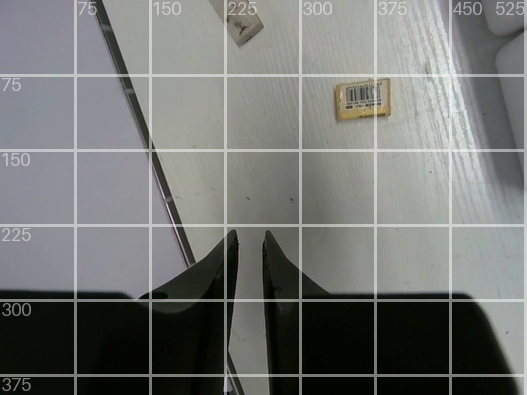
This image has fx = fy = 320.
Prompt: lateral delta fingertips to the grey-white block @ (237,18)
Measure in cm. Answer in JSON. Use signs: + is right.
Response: {"right_cm": -1.2}

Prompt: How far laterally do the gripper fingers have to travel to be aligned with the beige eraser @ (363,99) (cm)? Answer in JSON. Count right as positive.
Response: {"right_cm": 6.7}

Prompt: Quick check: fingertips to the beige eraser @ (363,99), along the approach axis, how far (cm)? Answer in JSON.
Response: {"answer_cm": 9.4}

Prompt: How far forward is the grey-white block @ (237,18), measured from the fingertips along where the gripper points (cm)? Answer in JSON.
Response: {"answer_cm": 14.8}

